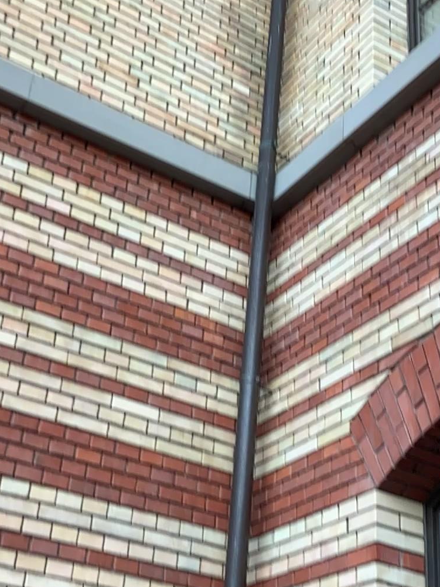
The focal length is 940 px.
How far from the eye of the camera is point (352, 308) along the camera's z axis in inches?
168

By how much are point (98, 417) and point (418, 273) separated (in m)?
1.57

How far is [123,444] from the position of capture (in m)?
4.28

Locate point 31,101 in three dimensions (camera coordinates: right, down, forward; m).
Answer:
(-0.94, -0.96, 4.69)

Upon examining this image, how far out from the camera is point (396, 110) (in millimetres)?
4562

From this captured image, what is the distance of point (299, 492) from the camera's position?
4.17 meters

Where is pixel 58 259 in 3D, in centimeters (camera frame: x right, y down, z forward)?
(-76, -16, 446)

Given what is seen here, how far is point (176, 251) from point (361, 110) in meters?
1.19

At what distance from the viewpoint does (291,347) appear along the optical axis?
4669 mm

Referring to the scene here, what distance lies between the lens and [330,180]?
16.1 ft

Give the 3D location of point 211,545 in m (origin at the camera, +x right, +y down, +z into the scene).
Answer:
(-0.03, 1.14, 4.28)

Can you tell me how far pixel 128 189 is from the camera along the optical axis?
4.85 metres

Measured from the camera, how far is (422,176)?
13.6ft

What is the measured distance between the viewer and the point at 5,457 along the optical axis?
3940 mm
